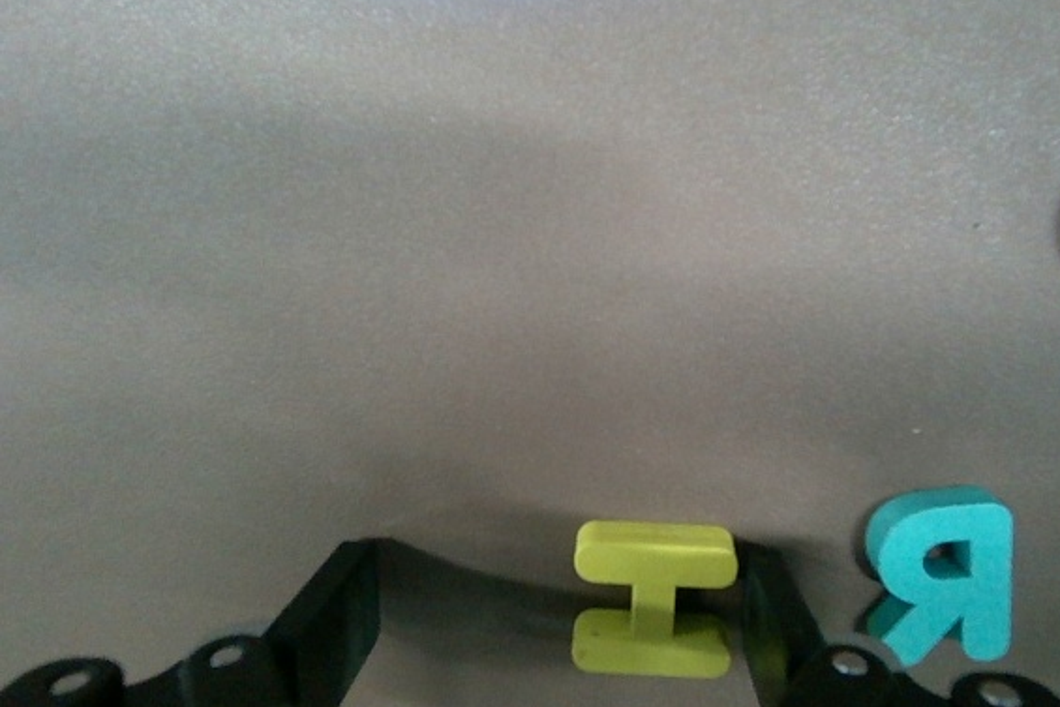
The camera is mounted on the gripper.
For a two-finger grasp, how wide is the teal letter near (940, 544)?
2.5 cm
Tell me the distance between the camera and the teal letter near (940, 544).
14.4 cm
